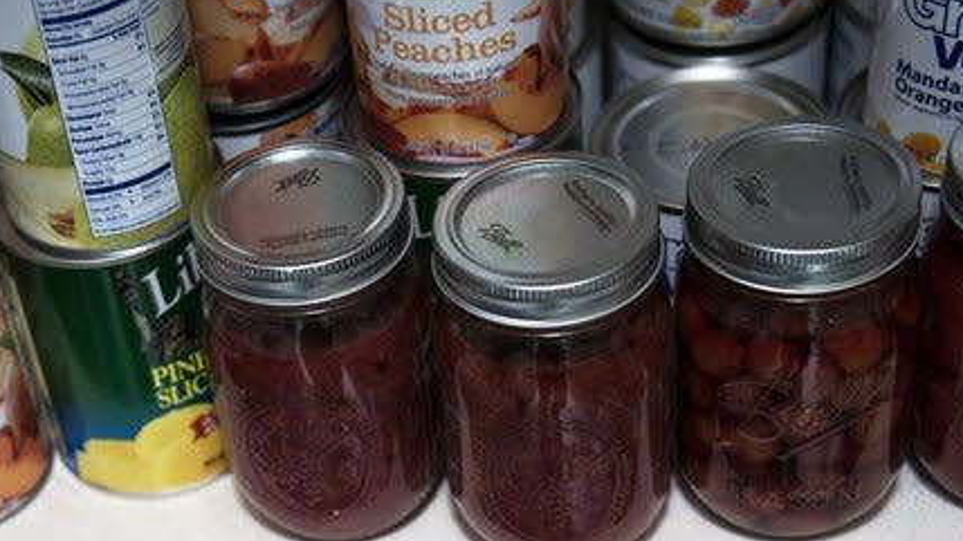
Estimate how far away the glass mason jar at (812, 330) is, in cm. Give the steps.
Edge pixels: (801, 120), (788, 540)
Physical span ~ 19.7 cm
Apparent span = sqrt((801 - 788)**2 + (540 - 120)**2) = 420 px
Focal length ~ 1690 px
Depth = focal length * physical span / apparent span = 1690 * 19.7 / 420 = 79.3 cm
